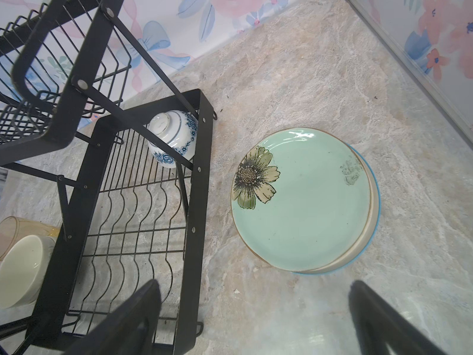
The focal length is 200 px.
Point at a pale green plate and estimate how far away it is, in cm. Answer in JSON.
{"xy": [300, 191], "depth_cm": 30.9}
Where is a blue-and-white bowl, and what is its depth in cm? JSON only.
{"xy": [172, 124], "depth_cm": 37.3}
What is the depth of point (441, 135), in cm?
28.8
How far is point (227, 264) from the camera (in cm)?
32.9
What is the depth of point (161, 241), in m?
0.382
